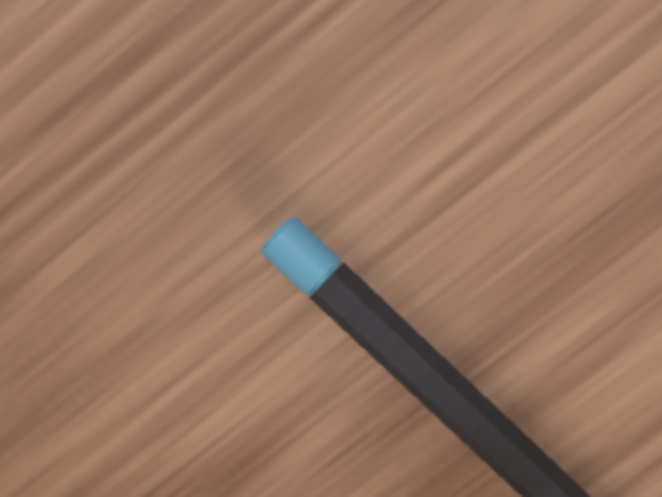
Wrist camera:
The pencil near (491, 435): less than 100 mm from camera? no
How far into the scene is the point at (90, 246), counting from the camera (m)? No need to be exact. about 0.21 m
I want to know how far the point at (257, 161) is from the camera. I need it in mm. about 205 mm
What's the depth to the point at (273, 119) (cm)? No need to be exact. about 20 cm
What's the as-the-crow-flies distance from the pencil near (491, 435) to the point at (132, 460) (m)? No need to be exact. about 0.08 m
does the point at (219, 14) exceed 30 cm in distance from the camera no
